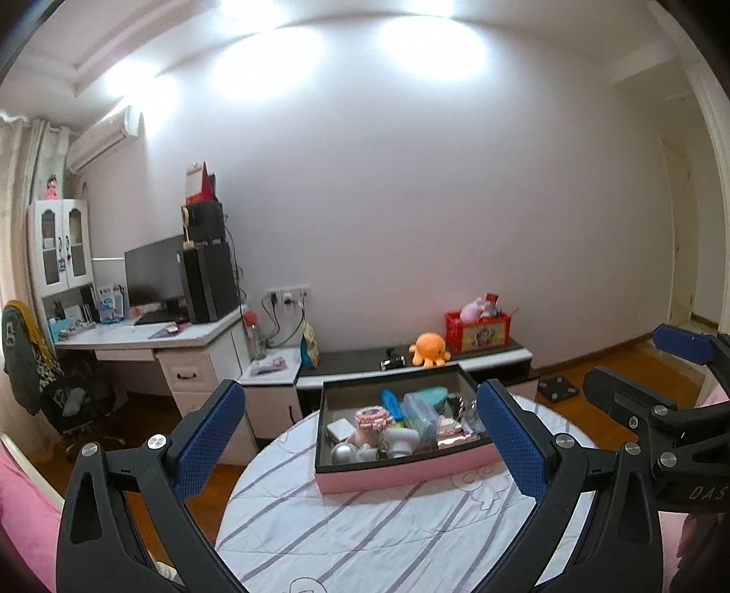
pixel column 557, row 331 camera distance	62.3 in
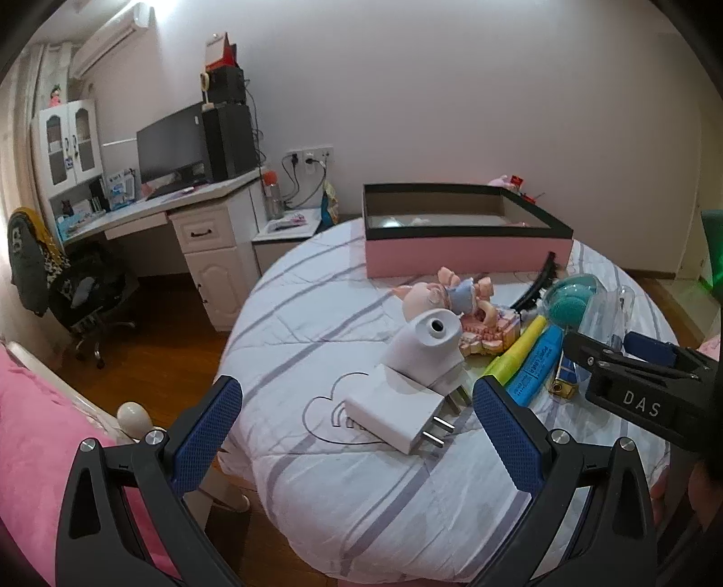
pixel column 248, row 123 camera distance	44.7 in
